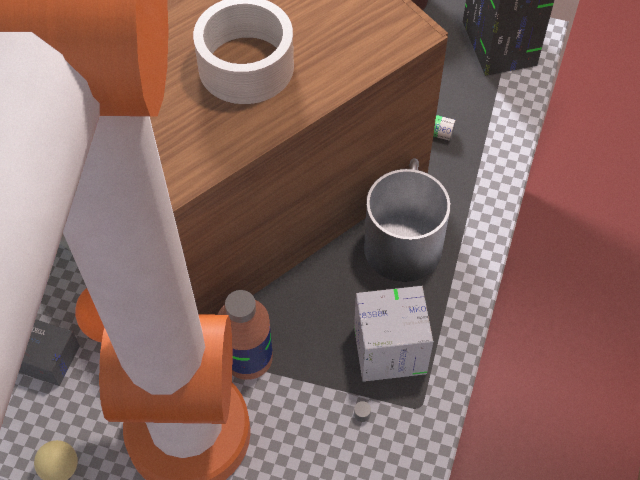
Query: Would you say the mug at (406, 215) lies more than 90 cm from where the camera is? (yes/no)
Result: Yes
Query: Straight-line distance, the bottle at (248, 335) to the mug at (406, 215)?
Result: 28.0 cm
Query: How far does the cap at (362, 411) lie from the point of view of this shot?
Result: 110.6 cm
